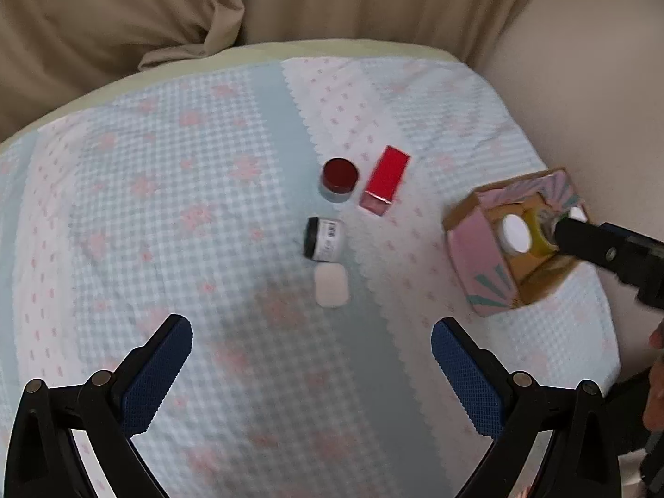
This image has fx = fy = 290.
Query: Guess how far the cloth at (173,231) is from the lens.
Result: Roughly 0.353 meters.
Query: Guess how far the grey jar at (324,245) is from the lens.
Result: Roughly 0.345 meters.
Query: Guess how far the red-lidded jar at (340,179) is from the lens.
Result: Roughly 0.387 meters.
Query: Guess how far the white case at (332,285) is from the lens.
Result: Roughly 0.354 meters.
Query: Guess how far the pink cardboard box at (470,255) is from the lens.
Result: Roughly 0.359 meters.
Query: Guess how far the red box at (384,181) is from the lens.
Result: Roughly 0.393 meters.
